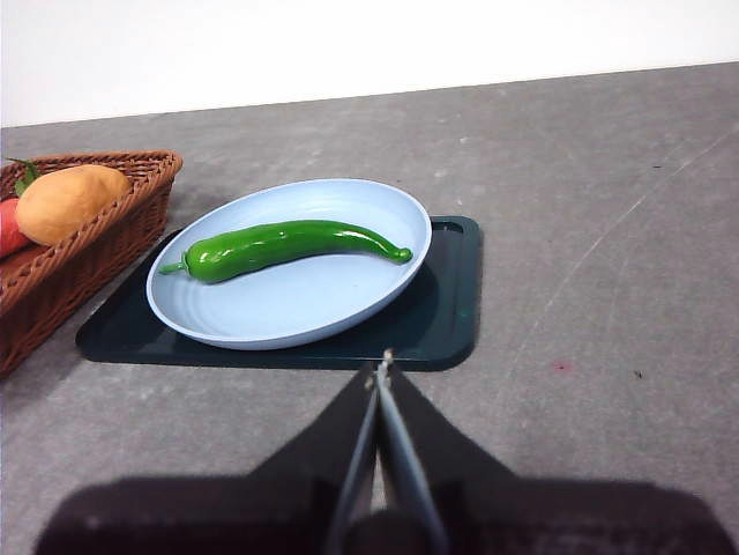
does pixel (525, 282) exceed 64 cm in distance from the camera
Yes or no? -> no
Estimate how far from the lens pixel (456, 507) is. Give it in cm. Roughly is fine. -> 6 cm
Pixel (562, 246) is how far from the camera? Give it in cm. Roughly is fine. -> 37 cm
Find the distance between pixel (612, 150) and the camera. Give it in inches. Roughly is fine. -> 19 in
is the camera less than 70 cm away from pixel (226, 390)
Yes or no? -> yes
